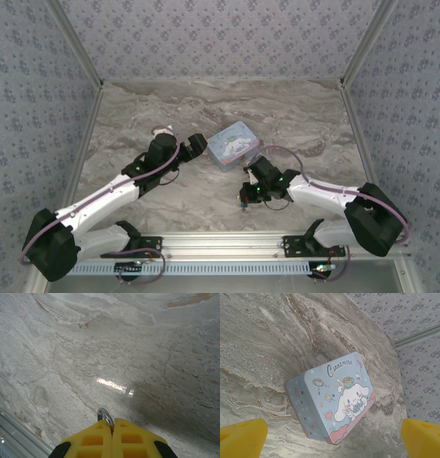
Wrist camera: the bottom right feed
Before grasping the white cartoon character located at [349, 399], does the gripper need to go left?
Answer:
No
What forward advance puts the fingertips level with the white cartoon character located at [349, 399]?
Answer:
That'd be 0.146 metres.
